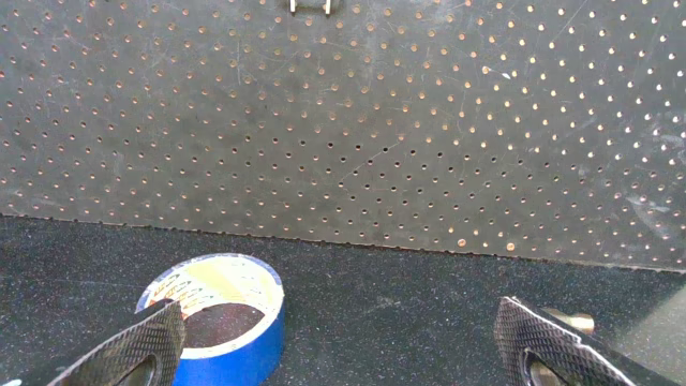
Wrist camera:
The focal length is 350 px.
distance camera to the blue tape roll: 270 millimetres
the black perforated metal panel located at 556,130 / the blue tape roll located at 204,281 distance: 330 millimetres
